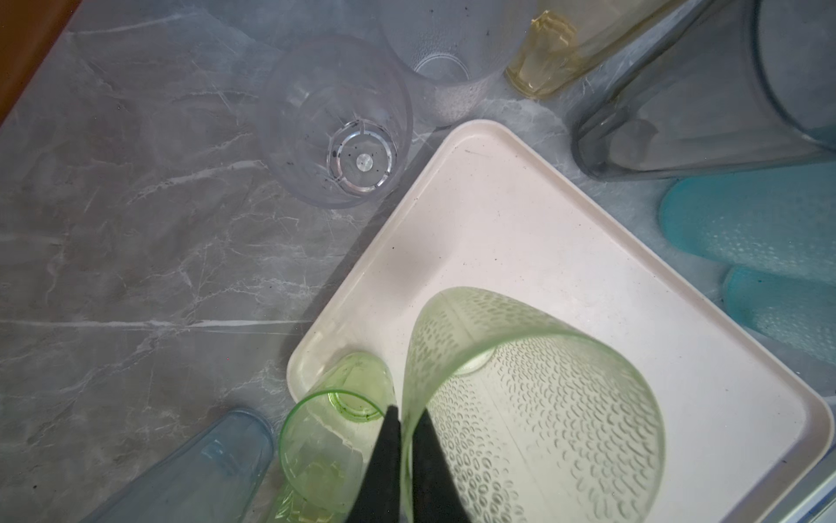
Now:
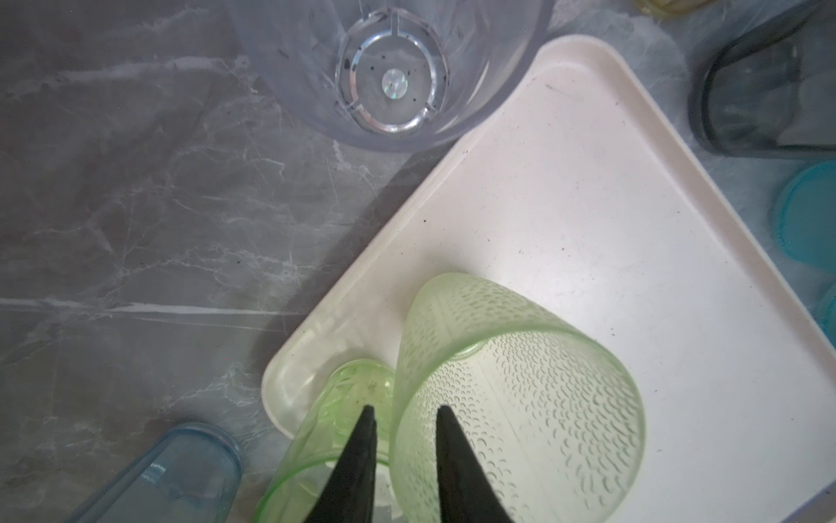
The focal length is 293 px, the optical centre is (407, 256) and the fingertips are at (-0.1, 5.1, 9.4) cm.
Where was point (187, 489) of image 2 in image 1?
[234, 462]
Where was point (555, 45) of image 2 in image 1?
[463, 126]
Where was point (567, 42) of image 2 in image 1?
[471, 123]
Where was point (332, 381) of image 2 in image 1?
[337, 369]
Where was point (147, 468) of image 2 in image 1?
[206, 446]
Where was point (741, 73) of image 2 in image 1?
[599, 125]
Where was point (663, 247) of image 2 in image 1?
[574, 252]
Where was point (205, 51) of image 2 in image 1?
[250, 156]
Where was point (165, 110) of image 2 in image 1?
[226, 194]
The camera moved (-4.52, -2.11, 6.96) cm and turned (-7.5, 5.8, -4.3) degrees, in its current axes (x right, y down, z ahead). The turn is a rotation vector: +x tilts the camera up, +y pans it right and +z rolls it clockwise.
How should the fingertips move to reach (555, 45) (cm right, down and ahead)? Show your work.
Same point in image 1: (463, 126)
Lens distortion: small
Without the rotation = (463, 126) rotated by (7.5, -5.8, 4.3) degrees = (447, 83)
Shift in x = 447 - 555 = -108 px
Pixels from centre = 447 - 407 = 40 px
Depth = (focal length * move right - pixels from centre * move ahead) / shift = (293 * (-4.52) - 40 * 6.96) / (-108) = (-1324.36 - 278.4) / (-108) = -1602.76 / (-108) = 14.8 cm
Right of the camera ~ 7.5 cm
Down from the camera ~ -10.0 cm
From the fingertips = (right, down, depth) - fingertips = (7.5, -10.0, 14.8) - (-0.1, 5.1, 9.4) = (7.6, -15.1, 5.4) cm
If I closed now, would that point be between the fingertips? no
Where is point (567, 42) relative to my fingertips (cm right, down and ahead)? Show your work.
Same point in image 1: (471, 123)
Lens distortion: small
Without the rotation = (471, 123) rotated by (7.5, -5.8, 4.3) degrees = (456, 81)
Shift in x = 456 - 567 = -111 px
Pixels from centre = 456 - 407 = 49 px
Depth = (focal length * move right - pixels from centre * move ahead) / shift = (293 * (-4.52) - 49 * 6.96) / (-111) = (-1324.36 - 341.04) / (-111) = -1665.4 / (-111) = 15.0 cm
Right of the camera ~ 8.2 cm
Down from the camera ~ -10.2 cm
From the fingertips = (right, down, depth) - fingertips = (8.2, -10.2, 15.0) - (-0.1, 5.1, 9.4) = (8.3, -15.3, 5.6) cm
If I closed now, would that point be between the fingertips? no
